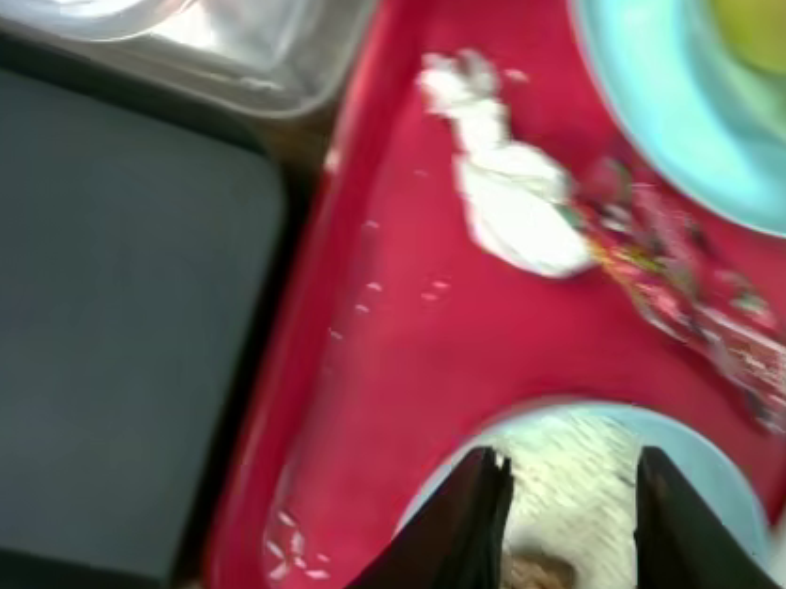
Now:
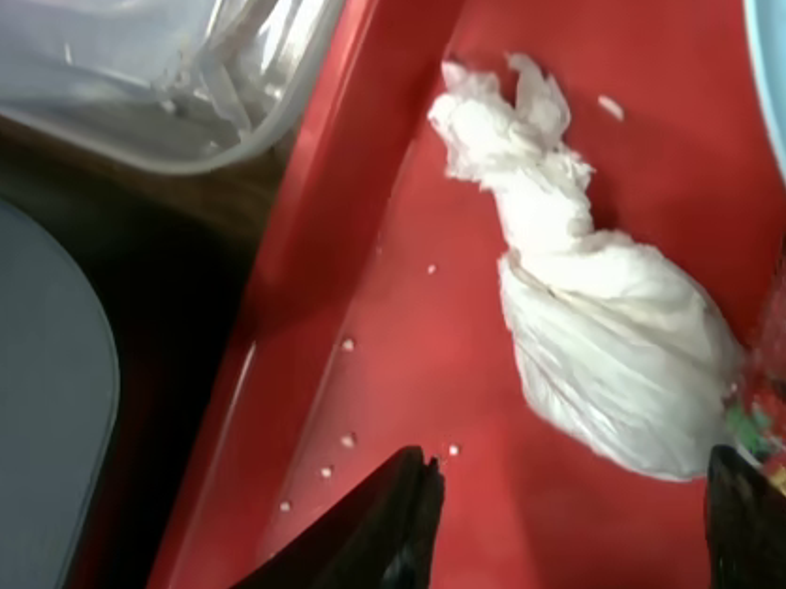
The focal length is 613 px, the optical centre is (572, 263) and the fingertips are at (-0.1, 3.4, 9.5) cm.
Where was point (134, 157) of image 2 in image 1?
[241, 110]
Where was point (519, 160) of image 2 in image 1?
[469, 103]
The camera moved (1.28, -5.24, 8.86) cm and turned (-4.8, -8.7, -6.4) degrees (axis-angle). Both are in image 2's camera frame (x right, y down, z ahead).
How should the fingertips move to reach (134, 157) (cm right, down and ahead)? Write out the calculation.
Same point in image 1: (241, 110)
Lens distortion: small
With the camera's turn undone = (241, 110) rotated by (4.8, 8.7, 6.4) degrees = (367, 36)
Shift in x = 367 - 134 = 233 px
Pixels from centre = 367 - 572 = -205 px
Depth = (focal length * move right - pixels from centre * move ahead) / shift = (613 * 1.28 - (-205) * 8.86) / 233 = (784.64 - (-1816.3)) / 233 = 2600.94 / 233 = 11.2 cm
Right of the camera = (x - centre x) * depth / focal length = (134 - 572) * 11.2 / 613 = -8.0 cm
Down from the camera = (y - centre y) * depth / focal length = (157 - 263) * 11.2 / 613 = -1.9 cm
From the fingertips = (right, down, depth) - fingertips = (-8.0, -1.9, 11.2) - (-0.1, 3.4, 9.5) = (-7.9, -5.3, 1.7) cm
Would the fingertips close on that exact spot? no
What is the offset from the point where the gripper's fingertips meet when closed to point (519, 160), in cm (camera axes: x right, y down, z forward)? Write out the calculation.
Same point in image 1: (469, 103)
Lens distortion: small
With the camera's turn undone = (469, 103) rotated by (4.8, 8.7, 6.4) degrees = (583, 44)
Shift in y = 44 - 160 = -116 px
Pixels from centre = 44 - 263 = -219 px
Depth = (focal length * move down - pixels from centre * move ahead) / shift = (613 * (-5.24) - (-219) * 8.86) / (-116) = (-3212.12 - (-1940.34)) / (-116) = -1271.78 / (-116) = 11.0 cm
Right of the camera = (x - centre x) * depth / focal length = (519 - 572) * 11.0 / 613 = -1.0 cm
Down from the camera = (y - centre y) * depth / focal length = (160 - 263) * 11.0 / 613 = -1.8 cm
From the fingertips = (right, down, depth) - fingertips = (-1.0, -1.8, 11.0) - (-0.1, 3.4, 9.5) = (-0.9, -5.2, 1.5) cm
Would the fingertips close on that exact spot? no
